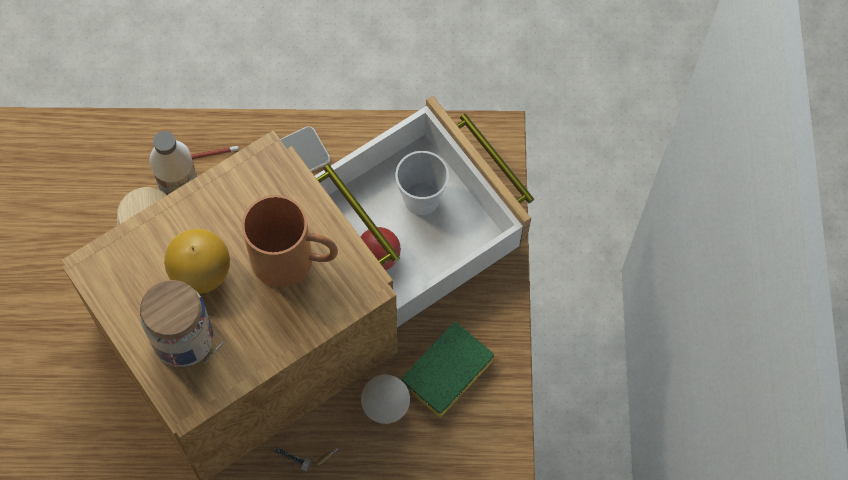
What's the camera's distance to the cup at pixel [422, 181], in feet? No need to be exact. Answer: Roughly 7 feet.
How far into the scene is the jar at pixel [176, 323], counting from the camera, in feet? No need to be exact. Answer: Roughly 6 feet.
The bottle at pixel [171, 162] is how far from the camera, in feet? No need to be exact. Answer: Roughly 7 feet.
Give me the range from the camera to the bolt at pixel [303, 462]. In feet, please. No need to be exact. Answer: Roughly 7 feet.
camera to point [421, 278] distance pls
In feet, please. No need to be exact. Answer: Roughly 7 feet.
